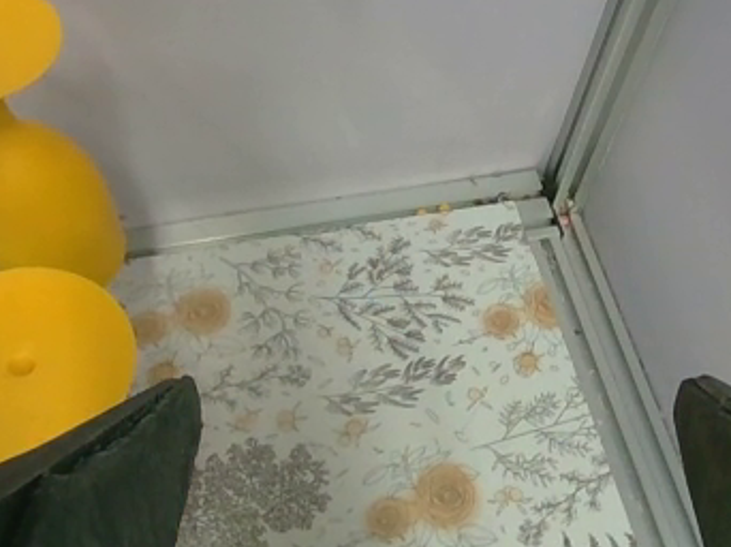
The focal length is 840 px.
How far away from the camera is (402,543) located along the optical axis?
1.789 feet

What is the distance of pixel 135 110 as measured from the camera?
1.861 ft

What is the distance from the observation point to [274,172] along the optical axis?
654 millimetres

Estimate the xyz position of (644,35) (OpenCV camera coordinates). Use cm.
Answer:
(19.1, -16.3, 56.0)

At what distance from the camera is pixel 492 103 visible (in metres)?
0.64

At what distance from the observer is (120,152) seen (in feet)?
1.97

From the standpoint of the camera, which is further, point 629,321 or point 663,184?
point 629,321

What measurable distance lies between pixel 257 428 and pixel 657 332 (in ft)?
1.01

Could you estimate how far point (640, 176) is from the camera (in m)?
0.62

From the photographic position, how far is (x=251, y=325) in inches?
24.54

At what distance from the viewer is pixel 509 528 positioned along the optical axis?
1.811ft

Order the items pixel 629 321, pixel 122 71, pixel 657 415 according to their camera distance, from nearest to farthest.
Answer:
1. pixel 122 71
2. pixel 657 415
3. pixel 629 321

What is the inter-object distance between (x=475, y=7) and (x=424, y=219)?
0.18 metres

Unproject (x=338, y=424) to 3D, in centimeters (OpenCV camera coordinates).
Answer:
(-1.8, 10.5, 58.7)

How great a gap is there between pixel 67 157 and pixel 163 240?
213 mm

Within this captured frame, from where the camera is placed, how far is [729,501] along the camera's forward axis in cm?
11.7

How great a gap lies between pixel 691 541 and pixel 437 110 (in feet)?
1.17

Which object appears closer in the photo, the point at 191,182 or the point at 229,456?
the point at 229,456

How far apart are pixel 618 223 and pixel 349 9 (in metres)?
0.28

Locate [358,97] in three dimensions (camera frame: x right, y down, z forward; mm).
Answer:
(-4, -125, 602)

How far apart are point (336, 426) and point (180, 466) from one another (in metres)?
0.45

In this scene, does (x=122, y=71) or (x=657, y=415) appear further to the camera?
(x=657, y=415)

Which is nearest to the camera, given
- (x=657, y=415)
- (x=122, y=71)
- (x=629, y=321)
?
(x=122, y=71)
